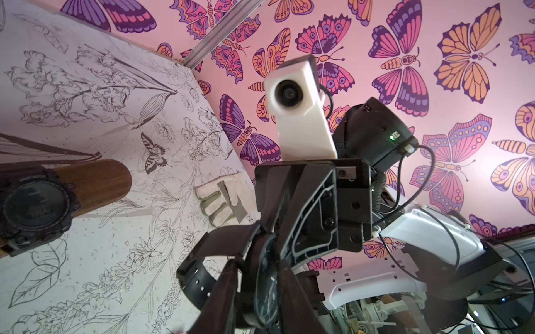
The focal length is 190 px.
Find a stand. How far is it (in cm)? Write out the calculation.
Position in the image: (95, 185)
Opposite edges: (88, 162), (105, 205)
Apparent size = √((105 - 88)² + (205 - 162)²) = 46 px
Real size ≈ 4.8 cm
Distance = focal length · real size / apparent size = 190 · 4.8 / 46 = 19.8 cm
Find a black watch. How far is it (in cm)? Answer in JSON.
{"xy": [265, 277], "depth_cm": 8.6}
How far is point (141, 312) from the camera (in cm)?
25.9
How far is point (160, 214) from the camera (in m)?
0.350
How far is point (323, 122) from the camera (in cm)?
15.2
